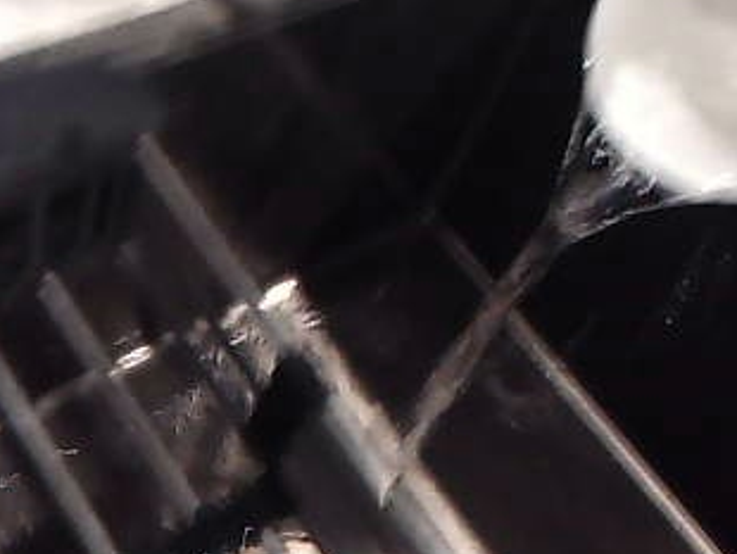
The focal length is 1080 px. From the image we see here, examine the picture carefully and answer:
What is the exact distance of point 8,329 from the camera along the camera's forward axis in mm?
377

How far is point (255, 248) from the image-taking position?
51.9cm

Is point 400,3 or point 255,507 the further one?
point 400,3

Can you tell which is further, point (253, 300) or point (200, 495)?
point (200, 495)

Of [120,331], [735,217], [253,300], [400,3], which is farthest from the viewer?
[735,217]

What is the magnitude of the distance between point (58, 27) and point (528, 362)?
32.9cm

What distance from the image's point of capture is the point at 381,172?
21.43 inches

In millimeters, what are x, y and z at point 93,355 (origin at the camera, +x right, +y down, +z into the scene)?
(-96, 28, 374)

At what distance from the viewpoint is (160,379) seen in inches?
15.06

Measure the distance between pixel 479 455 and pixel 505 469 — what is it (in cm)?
1.5

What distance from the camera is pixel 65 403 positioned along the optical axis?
14.63 inches

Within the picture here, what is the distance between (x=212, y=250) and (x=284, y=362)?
45 mm

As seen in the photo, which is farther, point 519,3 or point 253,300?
point 519,3

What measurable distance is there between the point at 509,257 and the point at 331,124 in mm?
161

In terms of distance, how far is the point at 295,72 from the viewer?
0.421 m

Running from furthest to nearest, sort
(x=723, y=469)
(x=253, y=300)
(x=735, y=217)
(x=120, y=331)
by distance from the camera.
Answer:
(x=723, y=469)
(x=735, y=217)
(x=120, y=331)
(x=253, y=300)

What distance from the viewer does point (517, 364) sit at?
1.941ft

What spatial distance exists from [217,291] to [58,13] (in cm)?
11.5

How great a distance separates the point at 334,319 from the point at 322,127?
135 millimetres

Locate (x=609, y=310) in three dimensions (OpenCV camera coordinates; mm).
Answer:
(121, 17, 554)

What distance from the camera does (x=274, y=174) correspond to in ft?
1.559

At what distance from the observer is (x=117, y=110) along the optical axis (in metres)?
0.345

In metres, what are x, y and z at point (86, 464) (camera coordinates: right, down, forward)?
(-0.095, 0.063, 0.361)
